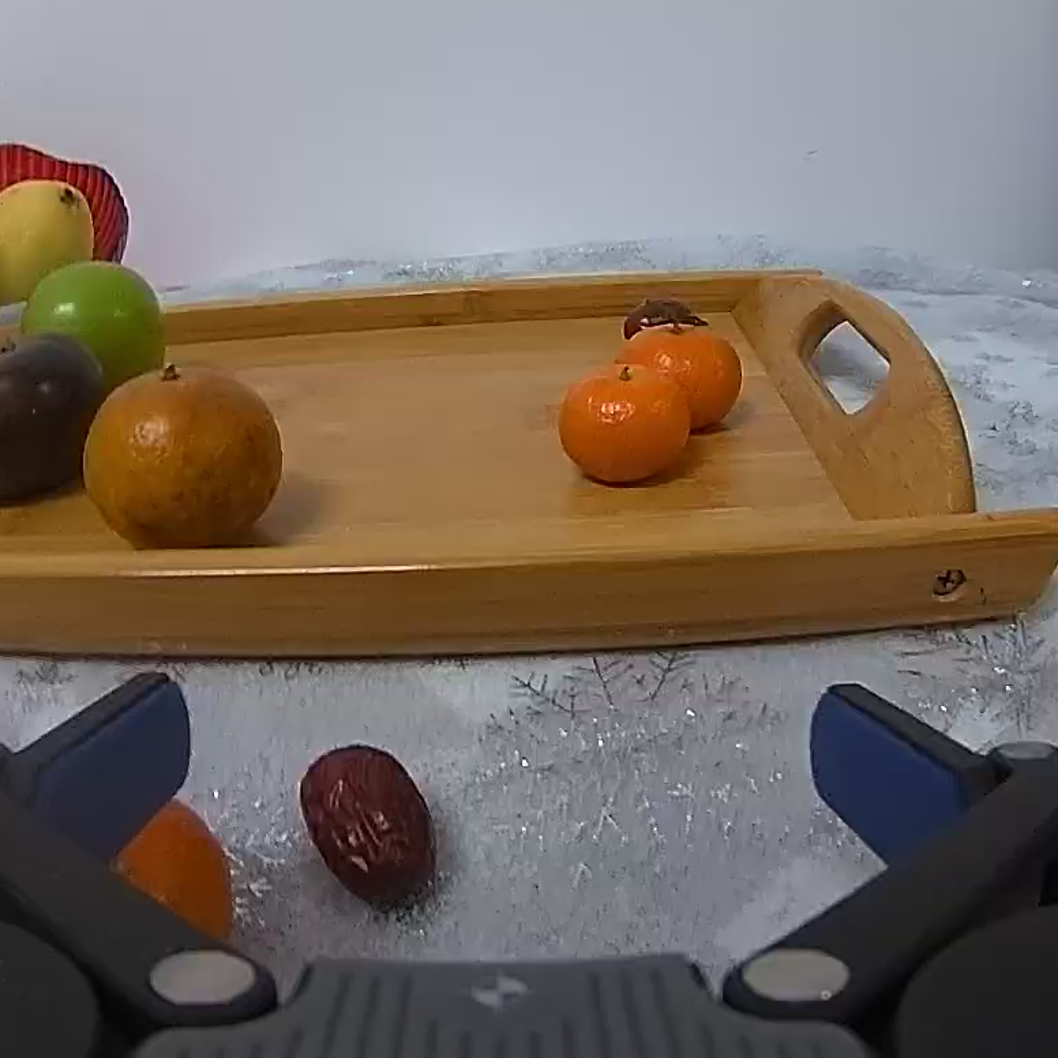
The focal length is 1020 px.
**Question:** where is the green apple relative to the camera? answer as x, y, z in meters, using x right, y up, z backward.
**Answer:** [-0.154, 0.053, -0.358]

